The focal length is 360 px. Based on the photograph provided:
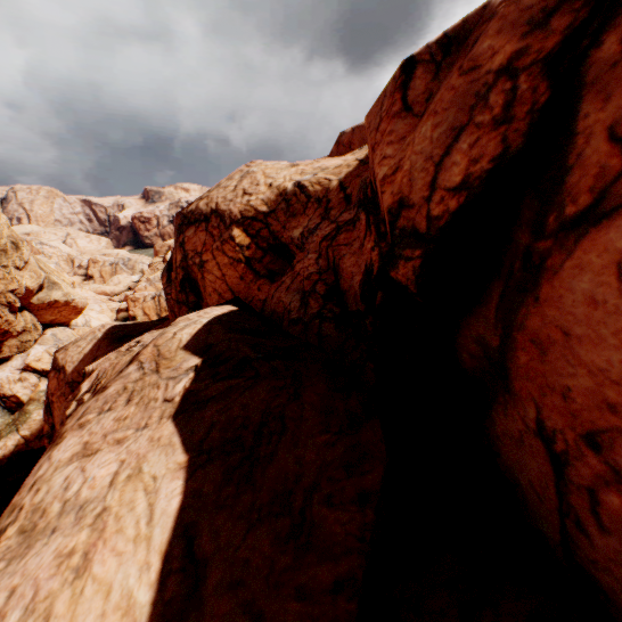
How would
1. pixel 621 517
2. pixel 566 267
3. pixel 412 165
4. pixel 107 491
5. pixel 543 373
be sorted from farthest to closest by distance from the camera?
pixel 412 165 > pixel 107 491 > pixel 543 373 > pixel 566 267 > pixel 621 517

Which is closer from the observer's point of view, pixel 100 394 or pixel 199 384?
pixel 199 384

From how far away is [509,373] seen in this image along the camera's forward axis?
763 centimetres

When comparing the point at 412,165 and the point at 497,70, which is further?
the point at 412,165

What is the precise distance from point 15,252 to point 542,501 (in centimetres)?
4805

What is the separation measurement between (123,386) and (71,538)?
4.63 meters

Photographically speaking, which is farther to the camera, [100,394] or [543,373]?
[100,394]

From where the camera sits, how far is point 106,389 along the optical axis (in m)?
10.9

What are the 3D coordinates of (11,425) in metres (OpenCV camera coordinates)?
(-30.34, 11.59, 35.19)

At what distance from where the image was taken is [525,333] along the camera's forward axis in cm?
708

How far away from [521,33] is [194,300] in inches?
613

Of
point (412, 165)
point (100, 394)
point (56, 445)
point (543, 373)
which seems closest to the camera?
point (543, 373)

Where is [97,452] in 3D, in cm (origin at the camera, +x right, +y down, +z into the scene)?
(-507, 335, 830)

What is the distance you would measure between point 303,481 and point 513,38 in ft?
27.3

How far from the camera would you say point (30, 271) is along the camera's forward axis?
128 ft

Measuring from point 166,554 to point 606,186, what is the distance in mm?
8892

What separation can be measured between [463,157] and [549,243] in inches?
88.8

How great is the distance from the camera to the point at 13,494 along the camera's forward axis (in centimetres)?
2786

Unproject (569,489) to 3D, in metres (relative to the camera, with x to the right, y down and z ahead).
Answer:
(4.14, 2.88, 6.03)

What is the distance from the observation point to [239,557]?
19.3 ft

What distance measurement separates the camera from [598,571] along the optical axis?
5588 millimetres

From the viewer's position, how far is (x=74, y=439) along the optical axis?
9.09m

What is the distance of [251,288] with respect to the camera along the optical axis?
1560 cm
